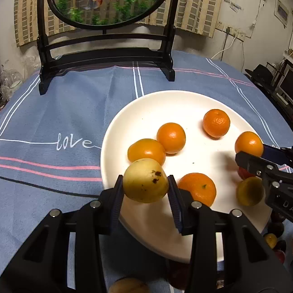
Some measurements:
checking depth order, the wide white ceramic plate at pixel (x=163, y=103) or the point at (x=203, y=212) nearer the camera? The point at (x=203, y=212)
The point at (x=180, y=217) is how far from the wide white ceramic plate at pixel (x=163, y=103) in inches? 7 in
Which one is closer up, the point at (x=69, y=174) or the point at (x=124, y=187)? The point at (x=124, y=187)
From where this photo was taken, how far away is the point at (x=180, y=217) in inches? 3 in
